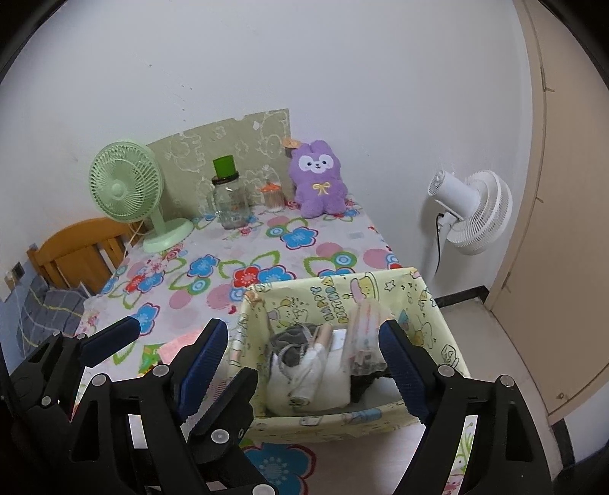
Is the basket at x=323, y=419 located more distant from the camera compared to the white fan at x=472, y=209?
nope

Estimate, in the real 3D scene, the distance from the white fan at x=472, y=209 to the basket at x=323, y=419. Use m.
Around 0.692 m.

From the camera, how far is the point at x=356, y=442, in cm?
18.4 cm from the camera.

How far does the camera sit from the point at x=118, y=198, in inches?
Estimated at 16.1 in.

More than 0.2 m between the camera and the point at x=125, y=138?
yep

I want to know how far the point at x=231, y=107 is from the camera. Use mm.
Somewhere near 527 mm.

